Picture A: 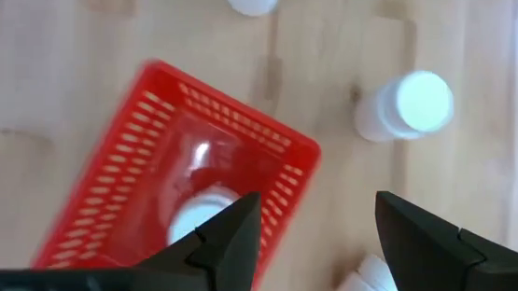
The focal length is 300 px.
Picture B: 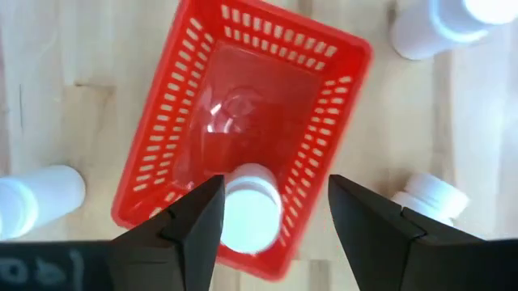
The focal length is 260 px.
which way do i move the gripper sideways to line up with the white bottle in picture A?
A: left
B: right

B

